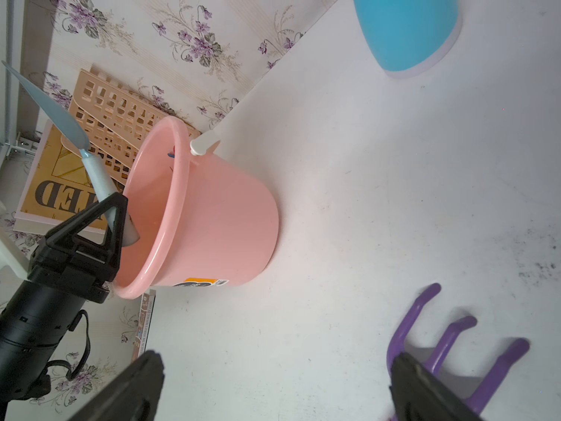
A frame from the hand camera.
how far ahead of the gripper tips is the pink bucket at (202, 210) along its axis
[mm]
190mm
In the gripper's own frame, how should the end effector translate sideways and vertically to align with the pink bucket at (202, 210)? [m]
left: 0.077m; down: 0.025m
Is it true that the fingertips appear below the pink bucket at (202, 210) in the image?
yes
